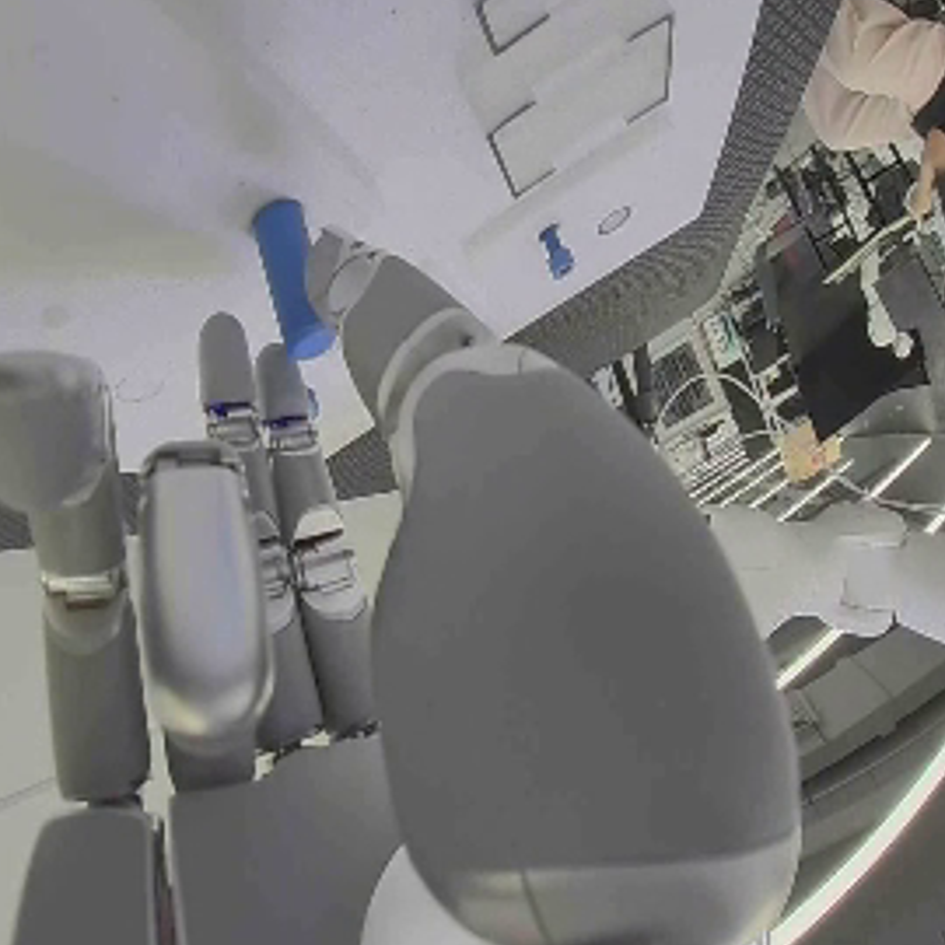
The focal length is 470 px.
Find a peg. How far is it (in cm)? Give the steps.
Pixel: (288, 274)
Endpoints: (273, 205), (314, 357)
Size in pixels = √((314 - 273)² + (357 - 205)²) = 157 px
Actual size ≈ 4.6 cm
Distance = focal length · actual size / size in pixels = 470 · 4.6 / 157 = 13.8 cm
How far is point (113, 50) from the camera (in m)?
0.081
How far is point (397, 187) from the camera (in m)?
0.170
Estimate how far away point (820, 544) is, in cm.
35.0
